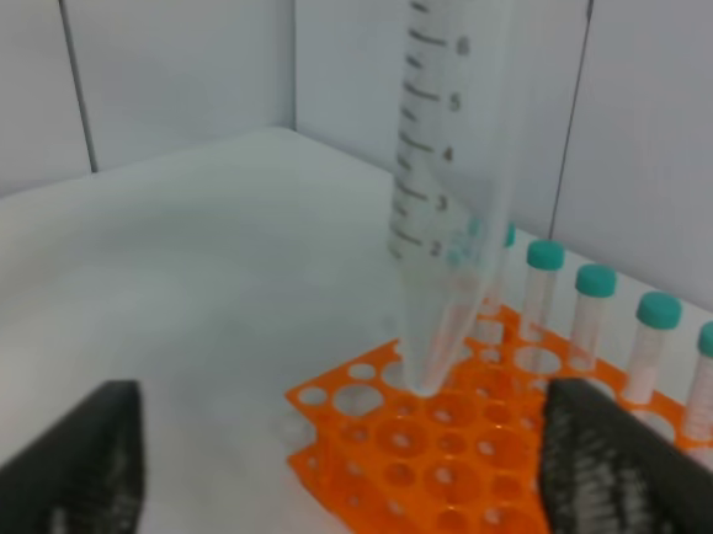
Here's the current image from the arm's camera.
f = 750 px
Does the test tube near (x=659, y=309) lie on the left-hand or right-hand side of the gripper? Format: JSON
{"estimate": "right"}
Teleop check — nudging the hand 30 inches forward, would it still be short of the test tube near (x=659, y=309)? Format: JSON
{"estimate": false}
